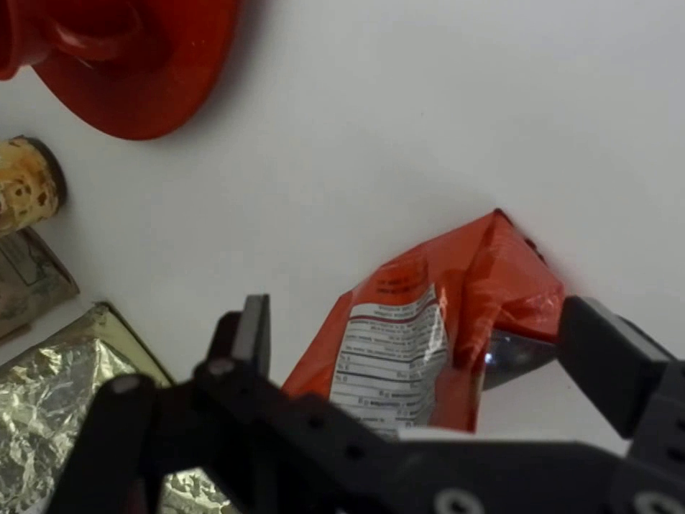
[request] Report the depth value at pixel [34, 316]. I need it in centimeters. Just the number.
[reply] 52.4
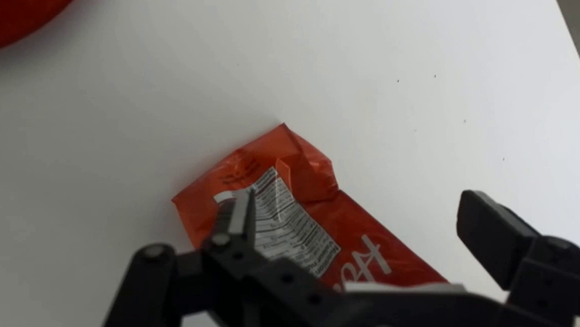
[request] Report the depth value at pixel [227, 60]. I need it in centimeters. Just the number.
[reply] 25.7
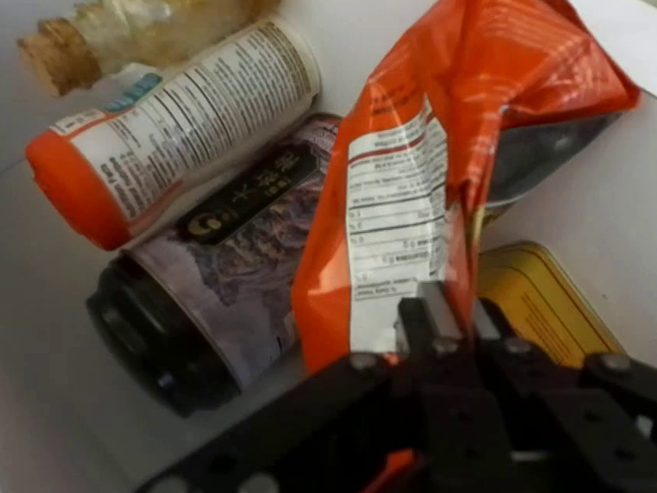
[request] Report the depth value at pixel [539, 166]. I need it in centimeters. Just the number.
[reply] 16.8
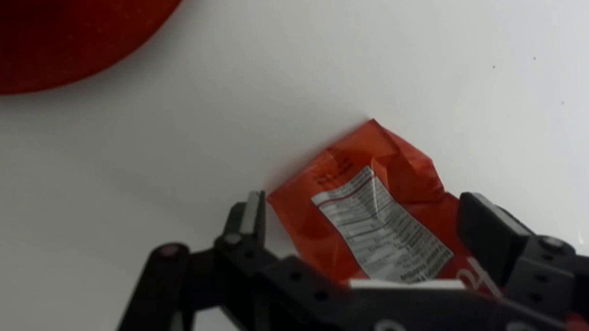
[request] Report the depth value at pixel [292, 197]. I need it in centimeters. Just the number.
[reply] 24.1
